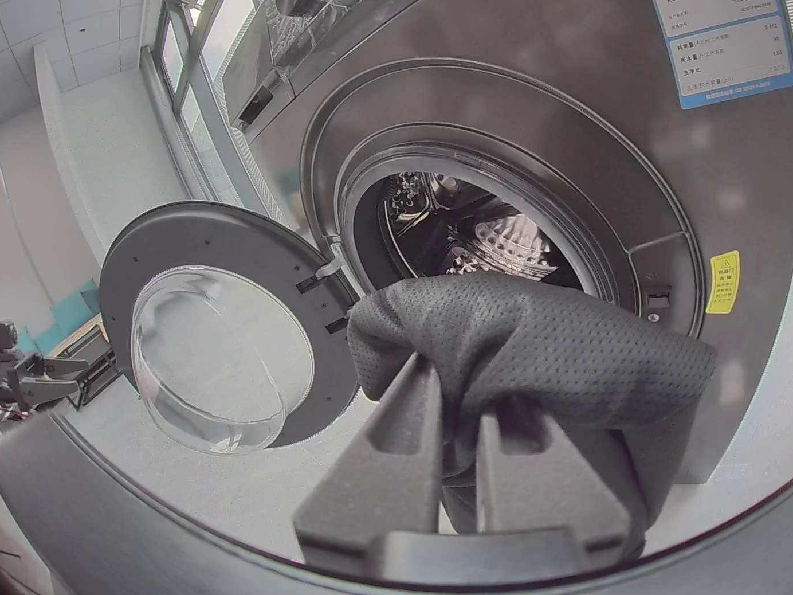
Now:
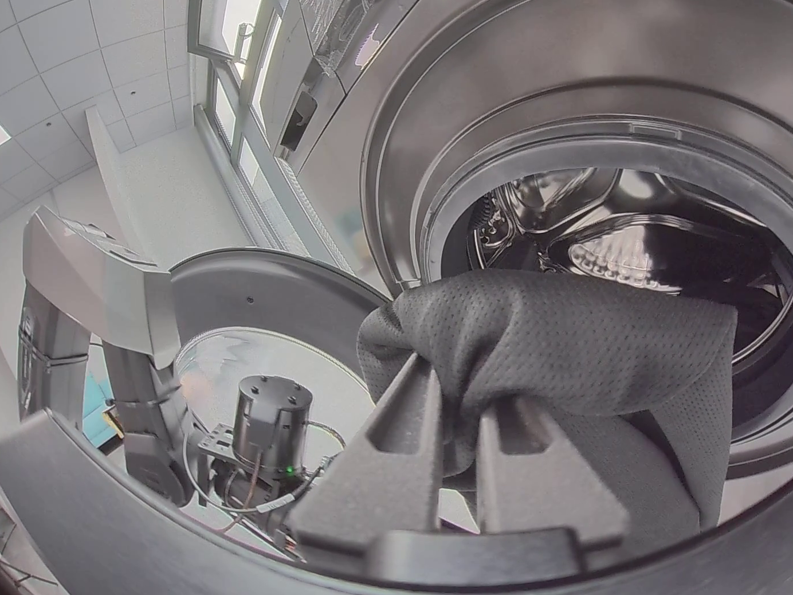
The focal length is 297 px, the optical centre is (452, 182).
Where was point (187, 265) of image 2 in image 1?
[152, 214]
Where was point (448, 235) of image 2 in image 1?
[358, 203]
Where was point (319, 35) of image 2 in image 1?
[279, 51]
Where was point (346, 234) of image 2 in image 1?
[284, 194]
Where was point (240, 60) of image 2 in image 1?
[196, 6]
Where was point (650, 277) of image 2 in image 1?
[541, 258]
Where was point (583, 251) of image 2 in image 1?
[488, 229]
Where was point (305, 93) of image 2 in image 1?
[264, 87]
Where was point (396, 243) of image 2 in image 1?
[325, 206]
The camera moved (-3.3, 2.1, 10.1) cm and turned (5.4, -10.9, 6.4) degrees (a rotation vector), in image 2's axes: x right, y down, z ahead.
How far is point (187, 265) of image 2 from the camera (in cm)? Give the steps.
Match in image 1: (152, 214)
Lens distortion: too large to triangulate
Depth by eye ≈ 25.8 cm
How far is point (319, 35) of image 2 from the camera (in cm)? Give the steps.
Match in image 1: (279, 51)
Lens distortion: too large to triangulate
Depth by eye ≈ 19.1 cm
